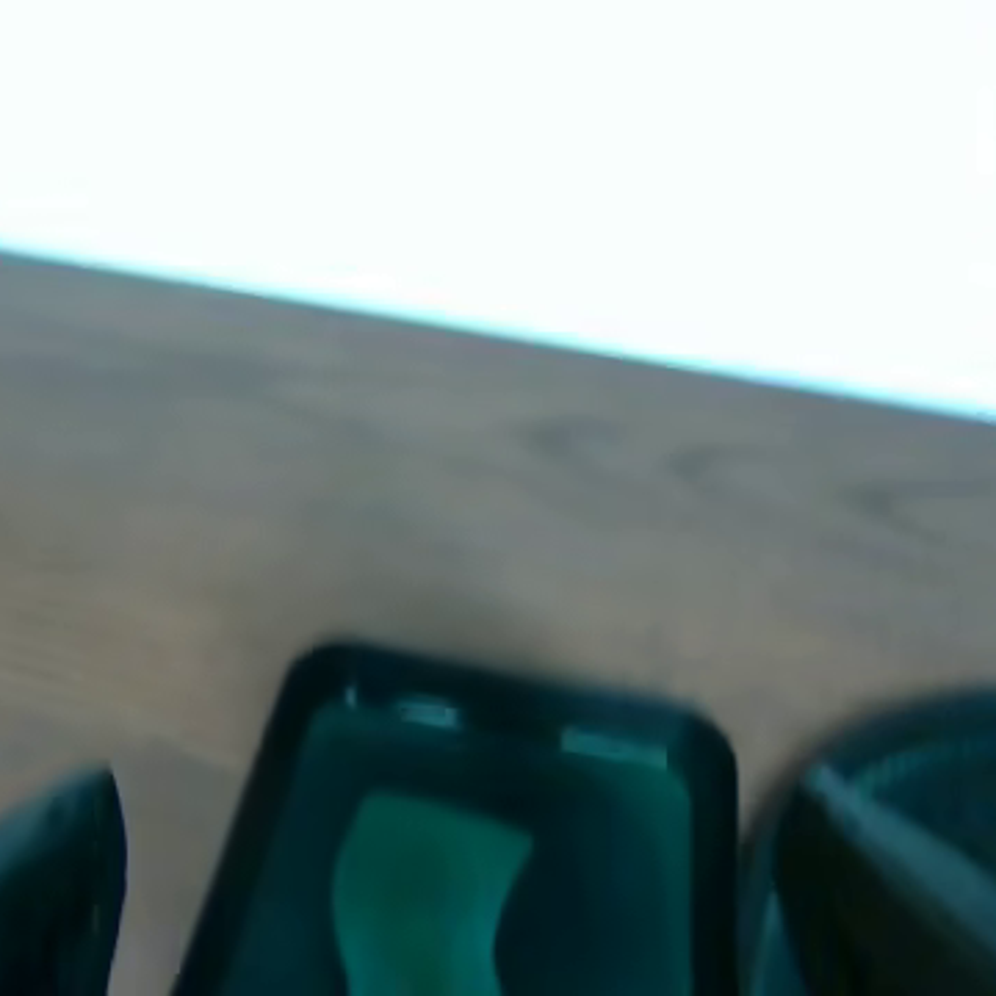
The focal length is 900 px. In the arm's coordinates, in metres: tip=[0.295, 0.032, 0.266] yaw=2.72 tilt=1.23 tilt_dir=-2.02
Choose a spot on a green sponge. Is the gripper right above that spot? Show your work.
Green sponge: at (430, 881)
Going straight down, the gripper lands: below the image
Error right in the image ≈ 0.013 m
Error up in the image ≈ 0.090 m
Image right, in the arm's axes = (cos(yaw), sin(yaw)) = (cos(2.72), sin(2.72)) = (-0.912, 0.409)
Image up, in the arm's axes = (-sin(yaw), cos(yaw)) = (-0.409, -0.912)
Move = error right × image right + error up × image up = 0.013 × (-0.912, 0.409) + 0.090 × (-0.409, -0.912) = (-0.049, -0.077) m
Target = tip + move = (0.295, 0.032) + (-0.049, -0.077) = (0.246, -0.045) m
Distance to move = √((-0.049)² + (-0.077)²) = 0.091 m
Lined up (within 0.02 m)? 0.091 ≥ 0.02, so no
